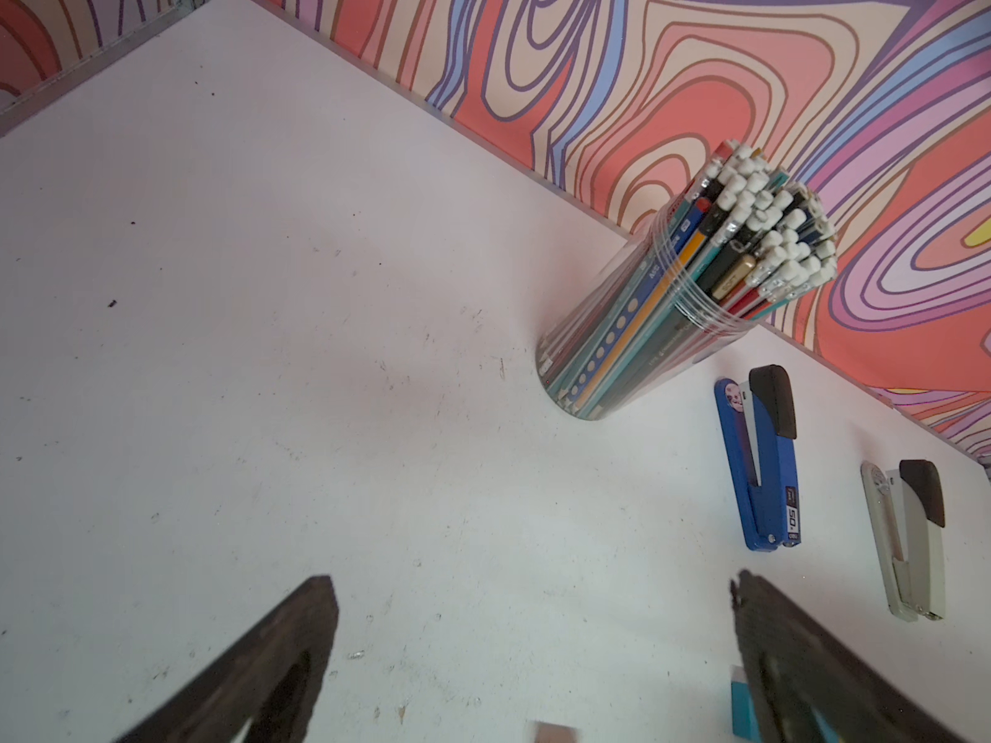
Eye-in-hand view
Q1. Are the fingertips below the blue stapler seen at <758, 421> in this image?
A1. Yes.

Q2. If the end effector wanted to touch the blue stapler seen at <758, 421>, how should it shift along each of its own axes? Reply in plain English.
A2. It's 8.0 inches right, 4.8 inches down and 9.8 inches forward in the gripper's frame.

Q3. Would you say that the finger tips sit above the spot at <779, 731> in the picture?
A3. Yes.

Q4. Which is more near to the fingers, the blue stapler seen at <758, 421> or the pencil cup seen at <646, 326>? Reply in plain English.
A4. The pencil cup, it's closer.

